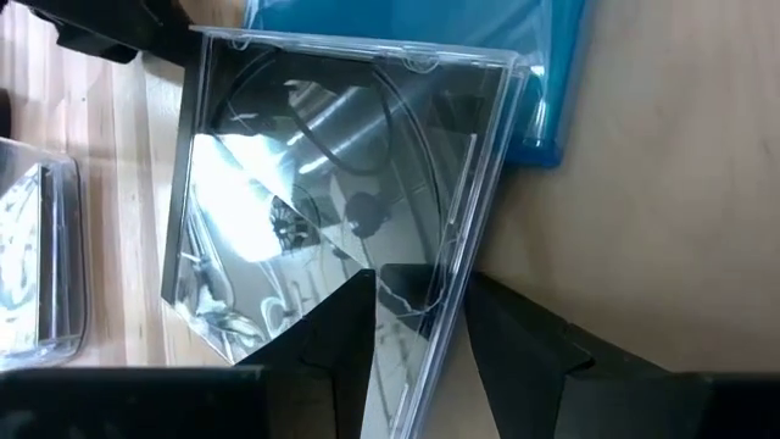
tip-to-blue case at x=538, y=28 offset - 2.8 centimetres to the right / 6.8 centimetres up / 1.8 centimetres forward
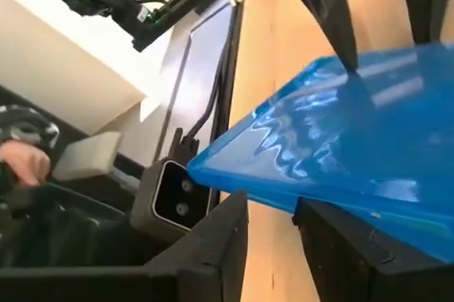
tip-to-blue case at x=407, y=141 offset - 4.7 centimetres to the right / 1.9 centimetres up / 0.8 centimetres forward
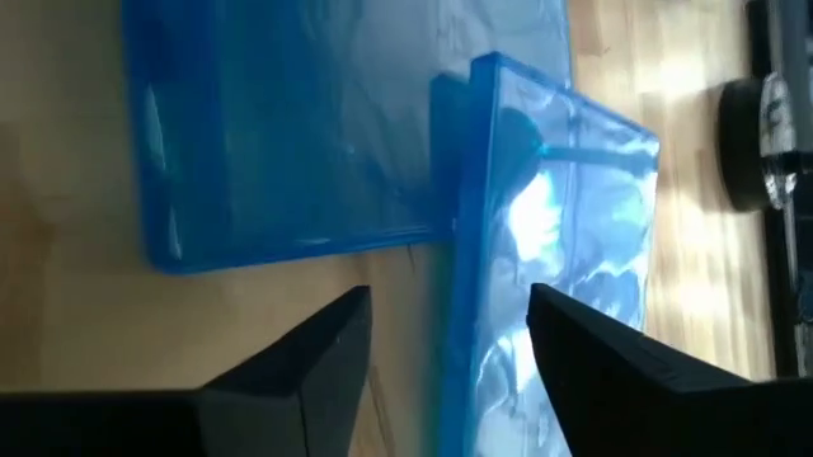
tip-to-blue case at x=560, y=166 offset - 4.9 centimetres to the right / 2.2 centimetres up / 6.5 centimetres forward
